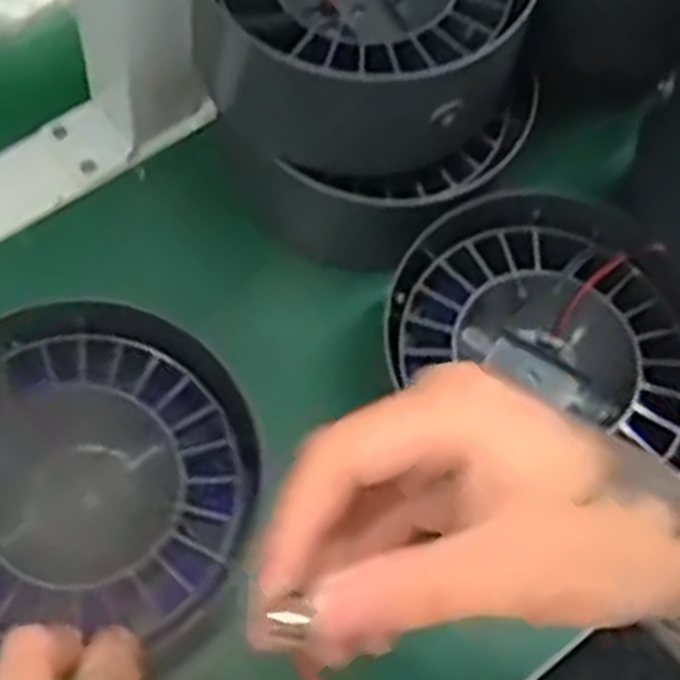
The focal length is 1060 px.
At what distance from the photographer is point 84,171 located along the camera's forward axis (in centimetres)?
50.8

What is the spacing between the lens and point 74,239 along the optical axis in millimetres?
494

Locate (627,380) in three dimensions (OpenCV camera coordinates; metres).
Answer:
(0.121, 0.017, 0.457)

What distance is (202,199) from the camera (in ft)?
1.644

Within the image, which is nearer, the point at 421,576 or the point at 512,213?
the point at 421,576

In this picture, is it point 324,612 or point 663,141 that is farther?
point 663,141

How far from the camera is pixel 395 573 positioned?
0.263m

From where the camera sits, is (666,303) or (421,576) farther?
(666,303)

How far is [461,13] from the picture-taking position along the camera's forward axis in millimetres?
430

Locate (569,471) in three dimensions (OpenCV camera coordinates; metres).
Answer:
(0.057, 0.033, 0.271)

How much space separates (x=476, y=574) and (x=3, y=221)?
0.327 meters

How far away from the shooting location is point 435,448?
274 mm

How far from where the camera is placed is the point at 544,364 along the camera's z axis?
468mm

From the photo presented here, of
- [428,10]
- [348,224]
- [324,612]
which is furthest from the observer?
[348,224]

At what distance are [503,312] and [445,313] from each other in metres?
0.025

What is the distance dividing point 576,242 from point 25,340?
0.795 feet

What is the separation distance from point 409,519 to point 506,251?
0.619ft

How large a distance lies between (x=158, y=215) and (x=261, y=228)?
0.050 meters

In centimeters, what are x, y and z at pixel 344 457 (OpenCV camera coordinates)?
(0.1, 3.0, 27.3)

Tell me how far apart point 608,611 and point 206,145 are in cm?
31.3

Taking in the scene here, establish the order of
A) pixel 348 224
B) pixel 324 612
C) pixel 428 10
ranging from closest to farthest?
pixel 324 612
pixel 428 10
pixel 348 224

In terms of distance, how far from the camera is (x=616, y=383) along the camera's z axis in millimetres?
458

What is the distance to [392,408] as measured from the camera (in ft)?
0.906
